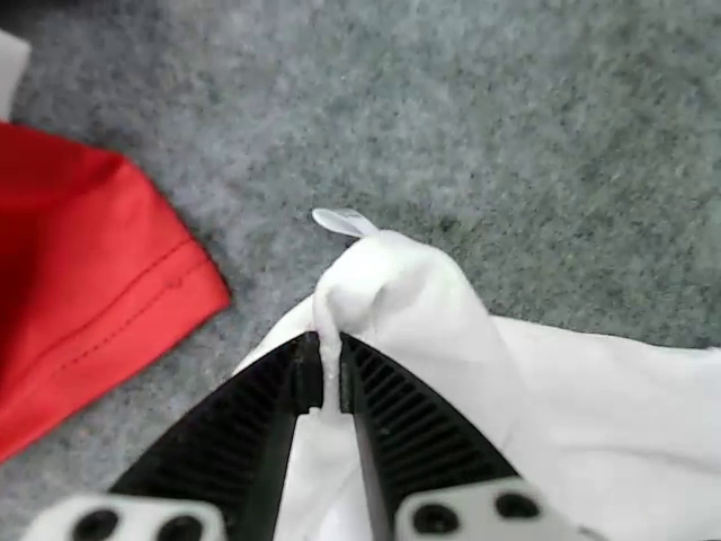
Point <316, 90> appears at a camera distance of 0.121m.
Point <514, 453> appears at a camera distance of 0.130m.
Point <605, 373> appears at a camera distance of 0.129m.
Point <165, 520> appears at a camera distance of 0.070m.
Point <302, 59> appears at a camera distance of 0.120m.
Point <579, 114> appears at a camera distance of 0.124m.
